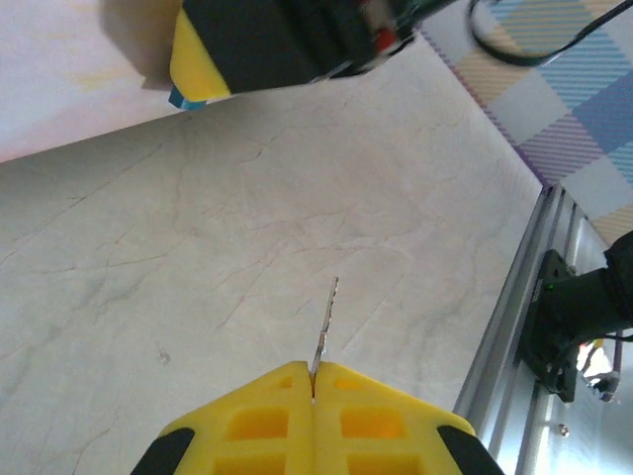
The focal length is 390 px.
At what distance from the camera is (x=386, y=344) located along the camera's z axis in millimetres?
273

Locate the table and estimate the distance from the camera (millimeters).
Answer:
(198, 247), 227 millimeters

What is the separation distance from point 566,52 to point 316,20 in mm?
604

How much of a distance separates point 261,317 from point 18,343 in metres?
0.116

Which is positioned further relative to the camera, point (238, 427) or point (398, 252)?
point (398, 252)

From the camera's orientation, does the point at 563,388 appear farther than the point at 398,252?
Yes

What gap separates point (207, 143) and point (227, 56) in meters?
0.121

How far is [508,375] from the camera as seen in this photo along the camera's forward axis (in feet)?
1.104

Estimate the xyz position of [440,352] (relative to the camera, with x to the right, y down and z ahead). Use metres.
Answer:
(0.101, 0.089, 0.301)

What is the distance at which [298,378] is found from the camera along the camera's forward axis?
8.1 centimetres

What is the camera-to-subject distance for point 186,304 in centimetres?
20.8

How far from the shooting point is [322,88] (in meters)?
0.375

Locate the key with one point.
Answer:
(324,321)

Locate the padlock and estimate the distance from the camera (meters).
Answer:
(184, 101), 0.182 meters

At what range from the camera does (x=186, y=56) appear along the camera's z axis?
0.524 feet

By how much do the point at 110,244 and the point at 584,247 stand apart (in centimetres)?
63.1

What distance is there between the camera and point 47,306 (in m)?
0.172

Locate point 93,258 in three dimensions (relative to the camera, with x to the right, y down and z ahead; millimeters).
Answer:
(-108, 10, 192)

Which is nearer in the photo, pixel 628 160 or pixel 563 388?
pixel 563 388

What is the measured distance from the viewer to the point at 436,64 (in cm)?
57.2
